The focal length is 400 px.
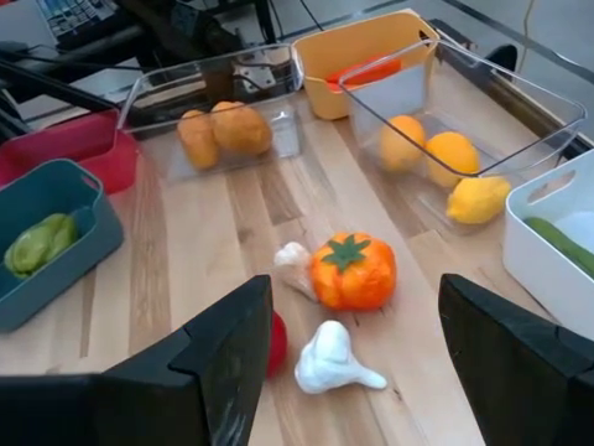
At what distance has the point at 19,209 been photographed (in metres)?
0.540

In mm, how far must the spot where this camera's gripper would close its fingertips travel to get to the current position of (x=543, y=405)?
53

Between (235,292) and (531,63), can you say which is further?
(531,63)

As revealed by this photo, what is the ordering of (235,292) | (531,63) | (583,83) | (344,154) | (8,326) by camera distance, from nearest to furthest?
(235,292) → (8,326) → (344,154) → (583,83) → (531,63)

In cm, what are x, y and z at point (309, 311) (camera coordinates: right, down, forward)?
(1.4, 8.9, 40.3)

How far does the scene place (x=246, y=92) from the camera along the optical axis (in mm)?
682

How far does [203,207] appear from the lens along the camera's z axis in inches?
21.43

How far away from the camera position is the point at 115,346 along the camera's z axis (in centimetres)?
42.5

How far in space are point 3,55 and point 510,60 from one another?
755mm

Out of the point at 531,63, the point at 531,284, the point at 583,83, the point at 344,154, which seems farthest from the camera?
the point at 531,63

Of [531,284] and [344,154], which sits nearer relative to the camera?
[531,284]

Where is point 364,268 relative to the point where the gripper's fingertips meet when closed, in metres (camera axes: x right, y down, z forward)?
(0.043, 0.020, 0.243)

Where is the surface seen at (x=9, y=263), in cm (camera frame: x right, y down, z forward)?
(-34.3, 4.8, 49.5)

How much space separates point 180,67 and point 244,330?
65.0 centimetres

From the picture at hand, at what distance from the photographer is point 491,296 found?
8.8cm

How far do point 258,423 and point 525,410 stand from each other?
0.316 m

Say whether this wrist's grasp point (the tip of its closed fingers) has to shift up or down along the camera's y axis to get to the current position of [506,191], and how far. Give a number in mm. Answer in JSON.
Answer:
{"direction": "up", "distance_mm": 52}

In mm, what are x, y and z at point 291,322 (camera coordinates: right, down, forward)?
(-5, 99, 400)

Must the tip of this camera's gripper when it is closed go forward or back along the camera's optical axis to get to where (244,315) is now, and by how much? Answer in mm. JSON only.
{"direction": "back", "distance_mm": 28}

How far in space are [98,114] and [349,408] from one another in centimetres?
58.1

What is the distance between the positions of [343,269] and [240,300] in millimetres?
271

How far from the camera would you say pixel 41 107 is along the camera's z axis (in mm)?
925

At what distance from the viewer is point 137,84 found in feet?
1.999

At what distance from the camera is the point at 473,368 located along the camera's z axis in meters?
0.085

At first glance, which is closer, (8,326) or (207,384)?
(207,384)

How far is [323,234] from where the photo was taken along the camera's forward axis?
18.42 inches

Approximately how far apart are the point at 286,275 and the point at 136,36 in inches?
32.56
